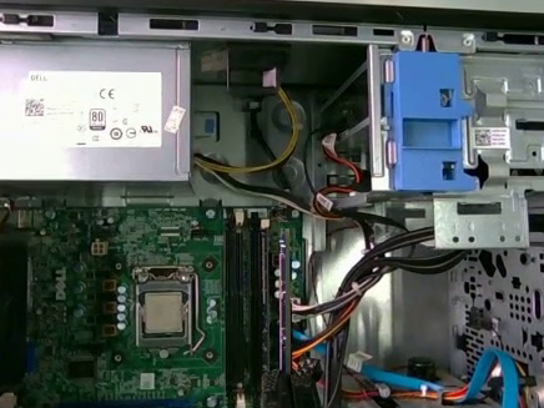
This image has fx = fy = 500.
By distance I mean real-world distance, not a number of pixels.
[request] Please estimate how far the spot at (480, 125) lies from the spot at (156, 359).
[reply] 30.4 centimetres.
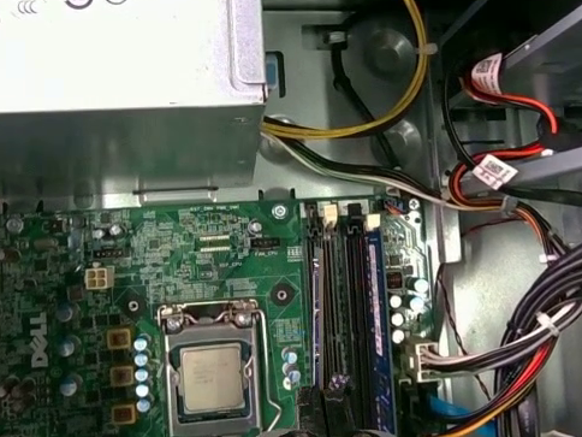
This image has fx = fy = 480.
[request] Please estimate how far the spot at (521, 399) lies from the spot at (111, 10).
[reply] 21.2 centimetres.
